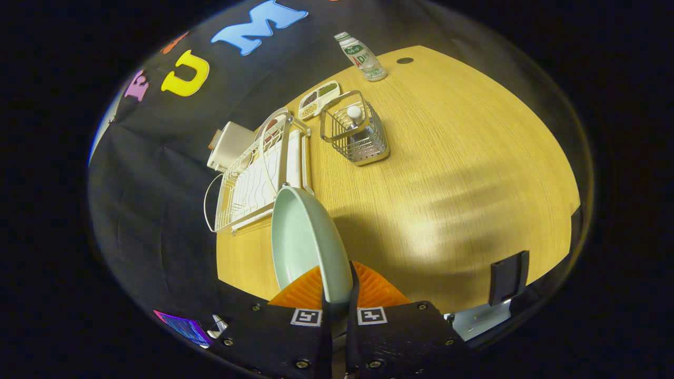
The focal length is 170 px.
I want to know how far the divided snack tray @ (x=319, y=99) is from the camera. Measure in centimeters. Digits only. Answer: 43.9
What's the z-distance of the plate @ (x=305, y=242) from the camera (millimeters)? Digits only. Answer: 206
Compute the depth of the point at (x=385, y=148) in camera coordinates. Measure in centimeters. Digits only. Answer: 25.3
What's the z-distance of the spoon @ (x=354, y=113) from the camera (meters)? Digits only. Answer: 0.197
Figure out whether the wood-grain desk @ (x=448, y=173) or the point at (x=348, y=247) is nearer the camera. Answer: wood-grain desk @ (x=448, y=173)
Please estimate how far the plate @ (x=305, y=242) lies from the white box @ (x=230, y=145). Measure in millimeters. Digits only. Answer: 557
